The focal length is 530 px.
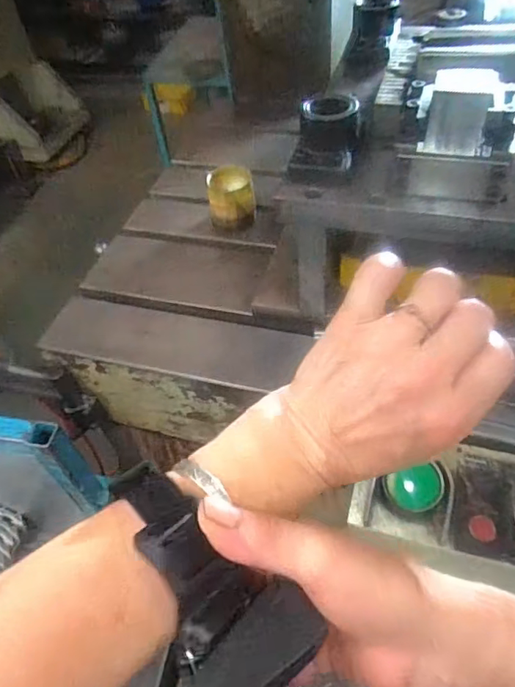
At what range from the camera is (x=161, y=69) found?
2201 millimetres

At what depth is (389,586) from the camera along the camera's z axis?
21.4 centimetres

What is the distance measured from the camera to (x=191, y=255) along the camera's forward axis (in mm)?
983

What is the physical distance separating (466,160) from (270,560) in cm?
52.3

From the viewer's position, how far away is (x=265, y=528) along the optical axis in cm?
21.7

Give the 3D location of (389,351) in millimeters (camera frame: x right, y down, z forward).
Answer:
(59, 4, 238)

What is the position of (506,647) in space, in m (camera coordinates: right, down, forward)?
(0.102, 0.125, 0.217)

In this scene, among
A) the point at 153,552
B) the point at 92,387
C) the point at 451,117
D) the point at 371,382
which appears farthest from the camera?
the point at 92,387

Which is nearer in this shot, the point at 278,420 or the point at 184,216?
the point at 278,420

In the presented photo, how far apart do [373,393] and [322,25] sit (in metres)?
1.139

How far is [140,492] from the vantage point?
237mm

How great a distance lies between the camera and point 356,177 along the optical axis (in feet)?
2.124

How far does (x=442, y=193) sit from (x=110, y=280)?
0.570 metres

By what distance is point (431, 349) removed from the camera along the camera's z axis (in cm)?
24.1

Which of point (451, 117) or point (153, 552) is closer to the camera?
point (153, 552)

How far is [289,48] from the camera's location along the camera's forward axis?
1.202 m

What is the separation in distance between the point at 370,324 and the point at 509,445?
529mm

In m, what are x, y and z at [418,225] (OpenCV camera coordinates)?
(0.189, -0.138, 0.619)

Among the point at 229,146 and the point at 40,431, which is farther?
the point at 229,146

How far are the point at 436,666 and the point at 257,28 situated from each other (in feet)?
4.306

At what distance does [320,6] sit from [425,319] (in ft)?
3.687

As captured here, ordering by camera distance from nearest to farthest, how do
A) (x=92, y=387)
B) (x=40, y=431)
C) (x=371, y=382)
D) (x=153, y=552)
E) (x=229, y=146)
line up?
(x=153, y=552) < (x=371, y=382) < (x=40, y=431) < (x=92, y=387) < (x=229, y=146)

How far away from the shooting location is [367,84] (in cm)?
81.7
